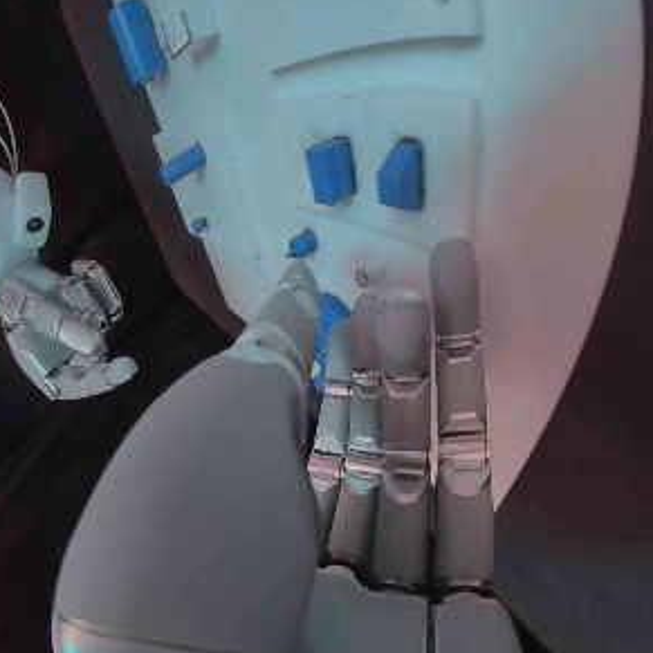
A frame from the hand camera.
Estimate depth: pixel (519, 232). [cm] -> 9.9
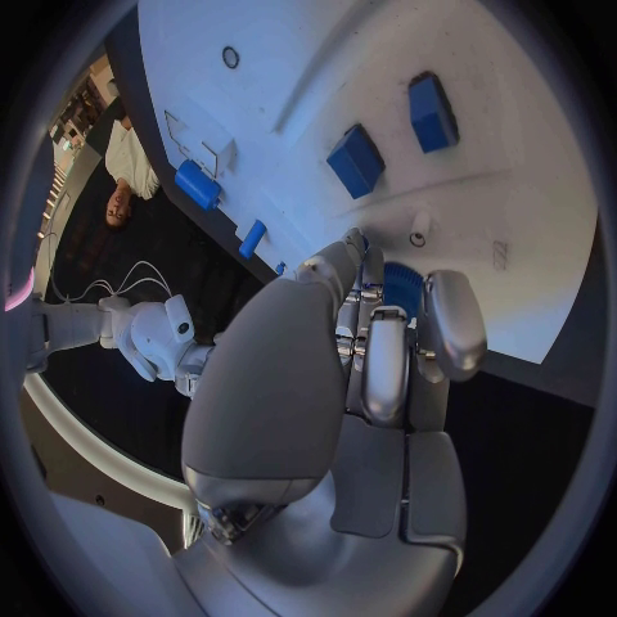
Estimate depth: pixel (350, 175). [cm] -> 6.4
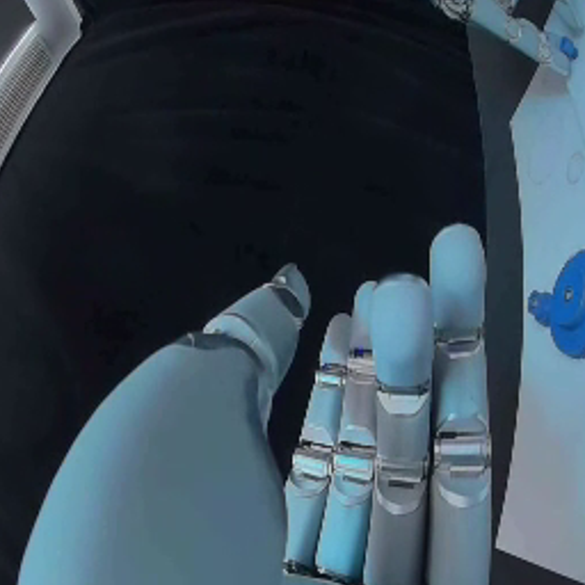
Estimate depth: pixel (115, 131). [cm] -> 92.3
